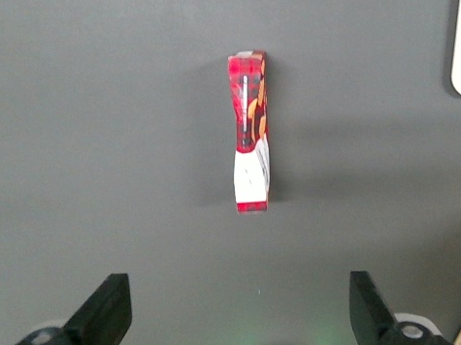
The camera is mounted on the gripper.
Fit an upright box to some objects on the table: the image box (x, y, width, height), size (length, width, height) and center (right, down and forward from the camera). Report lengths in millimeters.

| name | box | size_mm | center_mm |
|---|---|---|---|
| red white snack packet | [228, 50, 42, 162] | [212, 49, 97] | [29, -63, 534] |

